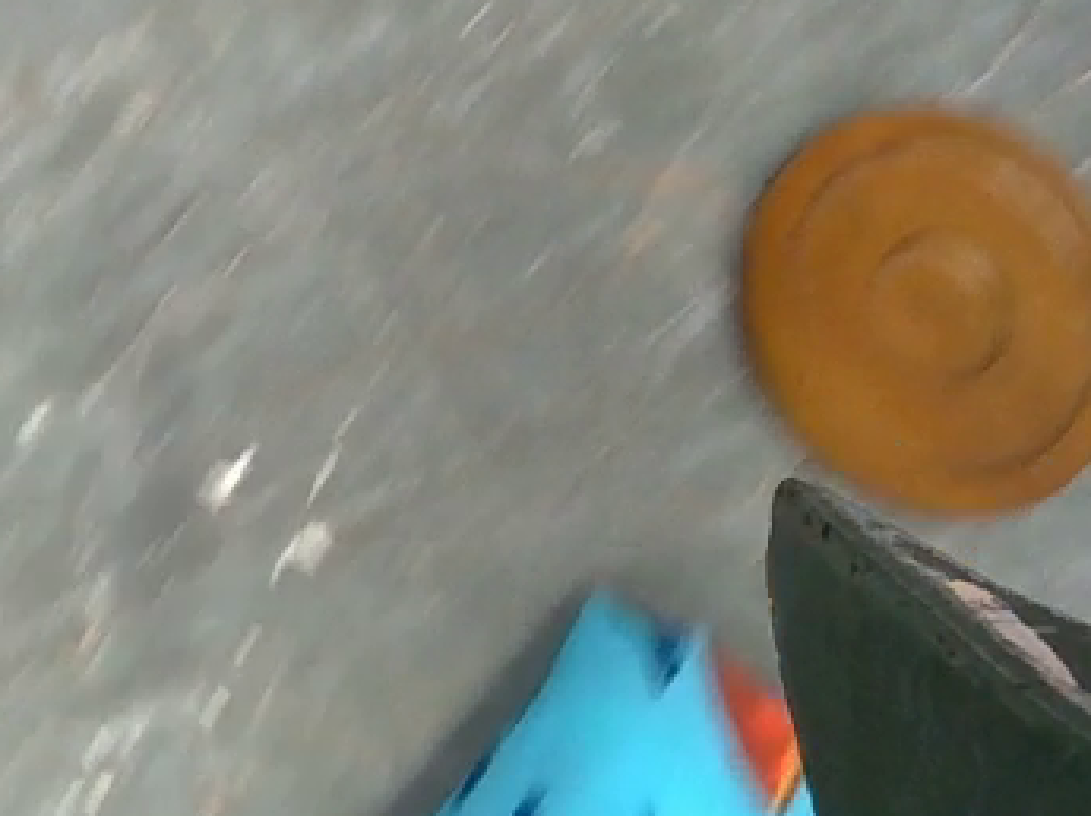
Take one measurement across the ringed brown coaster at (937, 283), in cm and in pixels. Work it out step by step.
Real size ~ 10.5 cm
Edge pixels: (936, 112), (936, 510)
Apparent size = 510 - 112 = 398 px
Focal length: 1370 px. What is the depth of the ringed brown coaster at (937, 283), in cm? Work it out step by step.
Distance from the camera = focal length * real size / apparent size = 1370 * 10.5 / 398 = 36.1 cm
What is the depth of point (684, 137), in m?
0.359
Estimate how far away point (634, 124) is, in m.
0.356
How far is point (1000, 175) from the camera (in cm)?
36.2
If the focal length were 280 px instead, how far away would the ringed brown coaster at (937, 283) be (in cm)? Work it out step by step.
Distance from the camera = focal length * real size / apparent size = 280 * 10.5 / 398 = 7.4 cm
